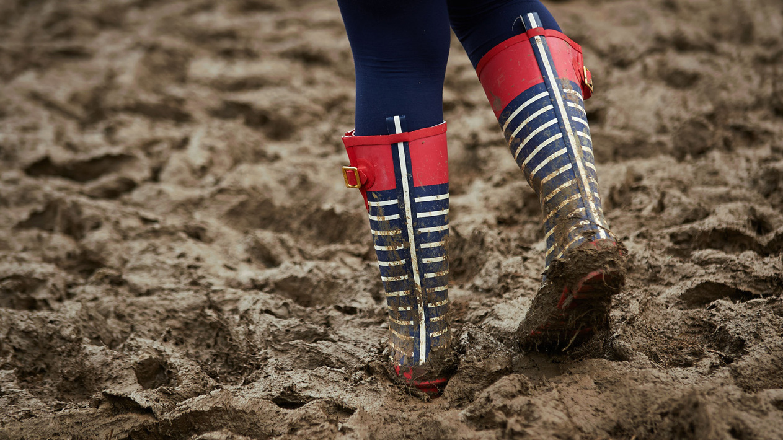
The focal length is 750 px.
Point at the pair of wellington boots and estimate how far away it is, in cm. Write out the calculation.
Location: (547, 164)
Edge pixels: (415, 387), (565, 36)
Apparent size = sqrt((565 - 415)^2 + (387 - 36)^2) = 382 px
Physical size ≈ 50.7 cm
Distance = focal length * physical size / apparent size = 750 * 50.7 / 382 = 99.5 cm
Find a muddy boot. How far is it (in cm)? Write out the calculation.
Location: (558, 180)
Edge pixels: (527, 15), (584, 338)
Apparent size = sqrt((584 - 527)^2 + (338 - 15)^2) = 328 px
Physical size ≈ 42.3 cm
Distance = focal length * physical size / apparent size = 750 * 42.3 / 328 = 96.7 cm
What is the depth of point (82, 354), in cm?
116.9
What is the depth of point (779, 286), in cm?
110.8
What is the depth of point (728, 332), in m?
1.01
